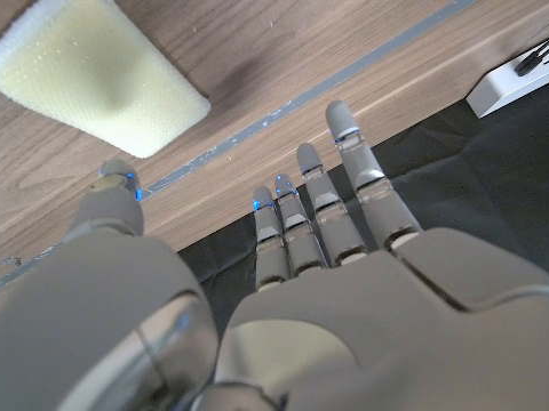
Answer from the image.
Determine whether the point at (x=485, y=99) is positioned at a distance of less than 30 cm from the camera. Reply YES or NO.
NO
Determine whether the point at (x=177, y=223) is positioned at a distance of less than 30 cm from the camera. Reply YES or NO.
NO
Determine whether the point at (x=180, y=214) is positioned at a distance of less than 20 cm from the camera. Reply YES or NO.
NO
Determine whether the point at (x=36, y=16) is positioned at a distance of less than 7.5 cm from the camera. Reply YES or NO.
NO
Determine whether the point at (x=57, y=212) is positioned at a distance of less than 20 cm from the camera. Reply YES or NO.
NO
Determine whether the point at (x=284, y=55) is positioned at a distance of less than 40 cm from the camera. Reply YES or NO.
YES
